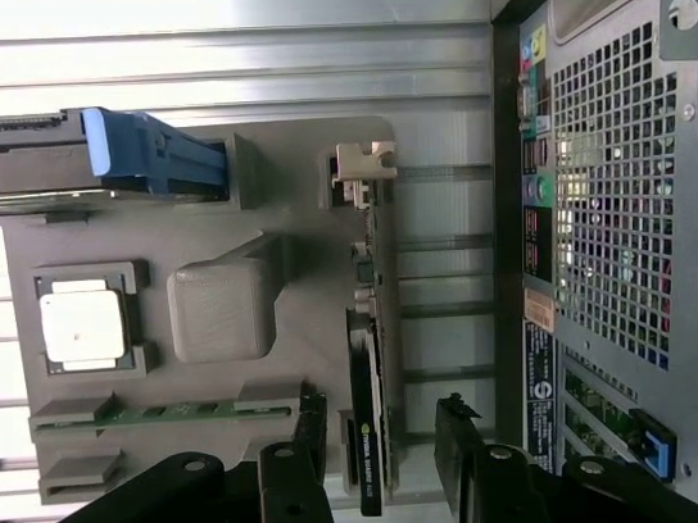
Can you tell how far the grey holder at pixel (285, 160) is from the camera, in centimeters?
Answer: The grey holder at pixel (285, 160) sits about 28.2 cm away.
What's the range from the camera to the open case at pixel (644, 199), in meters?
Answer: 0.164 m from the camera.
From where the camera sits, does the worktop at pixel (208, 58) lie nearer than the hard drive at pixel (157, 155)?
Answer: No
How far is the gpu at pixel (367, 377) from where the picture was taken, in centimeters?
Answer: I'd estimate 21.8 cm.
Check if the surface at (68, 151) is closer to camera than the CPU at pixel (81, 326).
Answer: Yes
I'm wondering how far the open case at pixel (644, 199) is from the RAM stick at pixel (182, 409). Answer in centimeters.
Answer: Around 24.7 cm.
